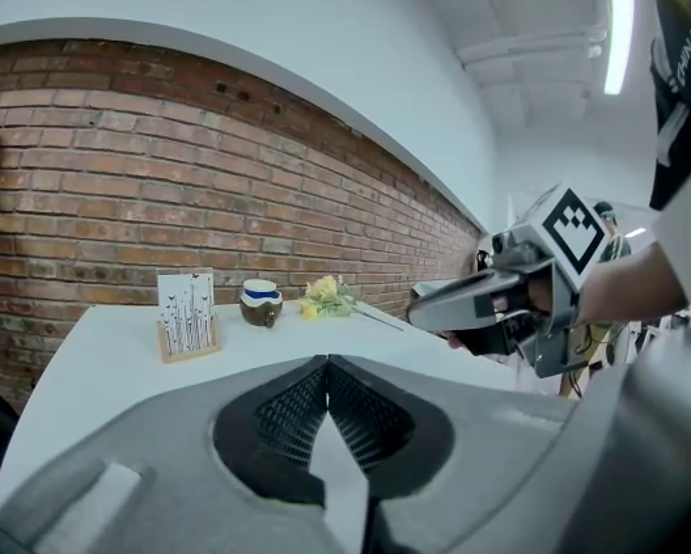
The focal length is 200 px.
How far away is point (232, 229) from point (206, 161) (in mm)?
217

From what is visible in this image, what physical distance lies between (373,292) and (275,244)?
629mm

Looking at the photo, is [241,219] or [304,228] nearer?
[241,219]

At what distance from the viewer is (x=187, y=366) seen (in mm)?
242

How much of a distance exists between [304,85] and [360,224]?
23.55 inches

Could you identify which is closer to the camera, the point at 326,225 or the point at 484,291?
the point at 484,291

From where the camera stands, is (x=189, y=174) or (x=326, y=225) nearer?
(x=189, y=174)

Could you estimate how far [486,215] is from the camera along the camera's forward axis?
7.054 feet

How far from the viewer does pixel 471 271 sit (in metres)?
2.628

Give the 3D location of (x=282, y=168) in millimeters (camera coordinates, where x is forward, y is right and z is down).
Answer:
(582, -210, -363)

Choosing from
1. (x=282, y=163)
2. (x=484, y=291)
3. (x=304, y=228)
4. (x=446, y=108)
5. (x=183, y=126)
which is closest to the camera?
(x=484, y=291)

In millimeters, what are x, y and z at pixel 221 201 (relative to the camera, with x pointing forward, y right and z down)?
(491, -362, -219)

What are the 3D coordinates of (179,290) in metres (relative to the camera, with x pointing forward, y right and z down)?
(0.251, -0.256, 0.025)

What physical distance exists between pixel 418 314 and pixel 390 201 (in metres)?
0.958

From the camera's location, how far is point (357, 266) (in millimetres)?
953

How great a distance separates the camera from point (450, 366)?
15.70 inches

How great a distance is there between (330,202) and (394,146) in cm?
40.7

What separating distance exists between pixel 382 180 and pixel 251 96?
690 mm

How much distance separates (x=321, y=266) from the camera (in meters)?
0.803

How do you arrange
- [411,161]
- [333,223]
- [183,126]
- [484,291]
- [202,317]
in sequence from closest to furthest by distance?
[484,291], [202,317], [183,126], [333,223], [411,161]

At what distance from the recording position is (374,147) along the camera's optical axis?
32.79 inches

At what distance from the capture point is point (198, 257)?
1.598 ft

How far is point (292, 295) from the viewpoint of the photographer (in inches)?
29.32
